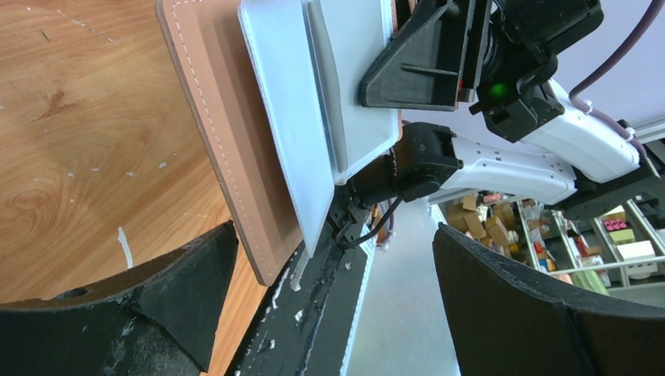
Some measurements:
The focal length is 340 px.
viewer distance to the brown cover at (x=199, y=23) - 9.3 cm.
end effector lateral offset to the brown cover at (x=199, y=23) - Left by 3.7 cm.
